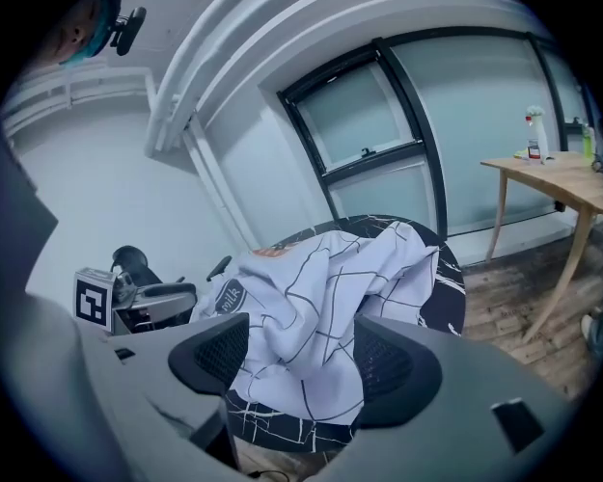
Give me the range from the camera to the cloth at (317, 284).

143mm from the camera.

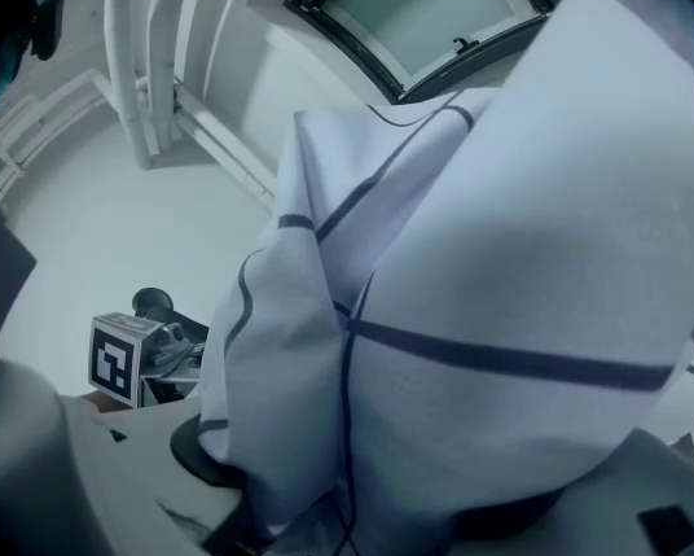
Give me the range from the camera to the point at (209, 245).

1203mm from the camera.

